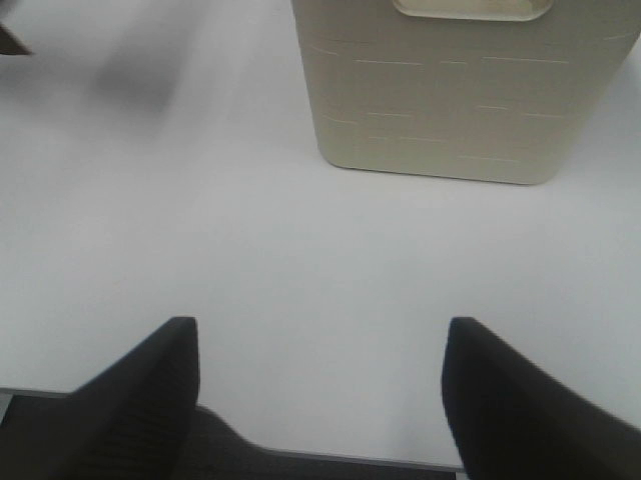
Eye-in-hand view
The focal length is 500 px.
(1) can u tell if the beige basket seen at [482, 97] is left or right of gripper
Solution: Right.
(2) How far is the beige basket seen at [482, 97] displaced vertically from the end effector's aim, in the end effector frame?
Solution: Up: 40 millimeters.
